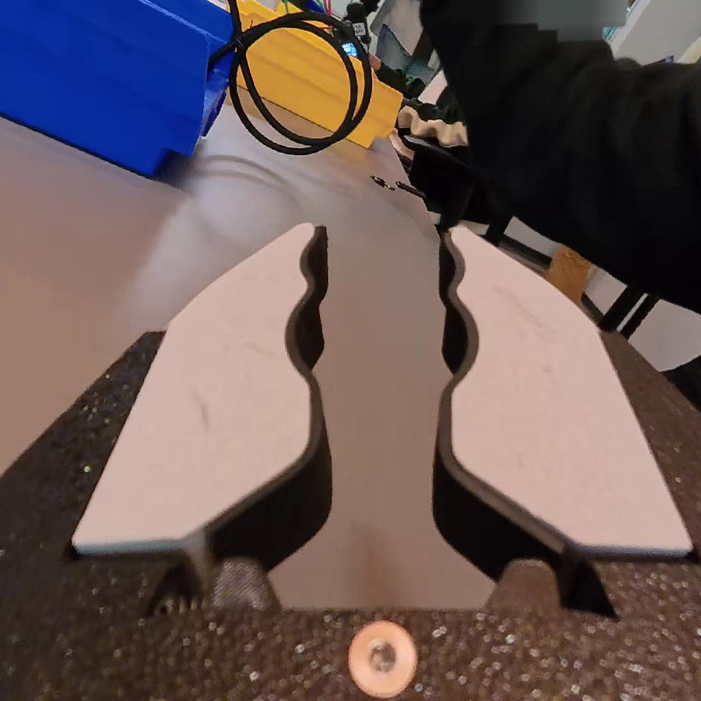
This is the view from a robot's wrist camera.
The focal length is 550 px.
[INFO] viewer distance to the spot at pixel (136, 5): 30.7 cm.
[INFO] the spot at pixel (182, 115) distance from lens: 34.8 cm.
[INFO] foreground pick, the spot at pixel (182, 379) vs the spot at pixel (147, 26): The spot at pixel (182, 379).
[INFO] lens-to-spot at pixel (463, 234) distance: 11.7 cm.
[INFO] estimated 3D distance, the spot at pixel (147, 26) to the spot at pixel (182, 379): 31.6 cm.
